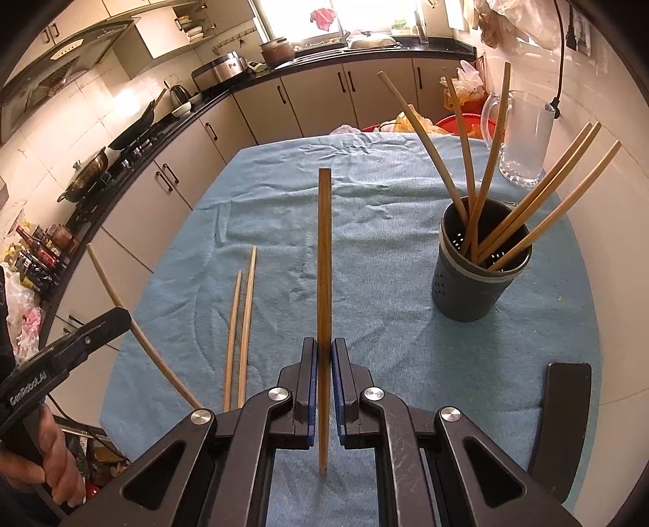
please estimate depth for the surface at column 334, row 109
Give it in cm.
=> 120.7 centimeters
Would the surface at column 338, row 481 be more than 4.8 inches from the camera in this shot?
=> Yes
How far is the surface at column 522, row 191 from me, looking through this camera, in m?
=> 0.284 meters
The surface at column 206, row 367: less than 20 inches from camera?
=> Yes
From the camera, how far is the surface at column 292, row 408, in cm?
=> 7.6 centimeters
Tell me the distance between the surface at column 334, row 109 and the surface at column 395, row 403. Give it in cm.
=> 153.8 centimeters
